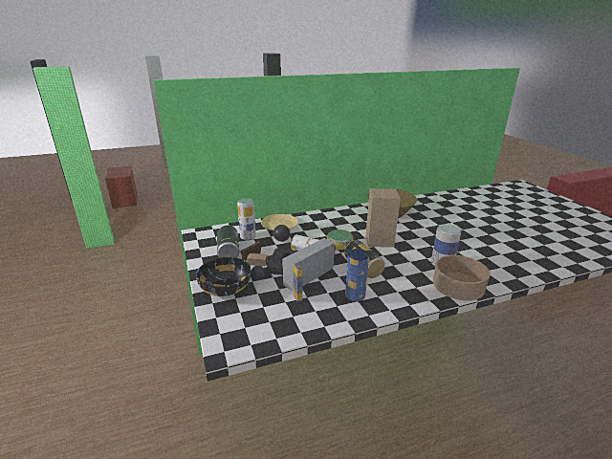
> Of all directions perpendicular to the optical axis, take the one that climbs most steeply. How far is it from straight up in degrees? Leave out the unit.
28
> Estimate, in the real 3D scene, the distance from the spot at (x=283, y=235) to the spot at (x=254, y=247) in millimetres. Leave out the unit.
108
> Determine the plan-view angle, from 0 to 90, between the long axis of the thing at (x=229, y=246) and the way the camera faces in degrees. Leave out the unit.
11
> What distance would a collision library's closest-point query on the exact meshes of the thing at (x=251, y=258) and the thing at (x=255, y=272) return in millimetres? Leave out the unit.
42
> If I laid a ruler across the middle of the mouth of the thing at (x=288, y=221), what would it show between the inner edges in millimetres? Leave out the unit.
129
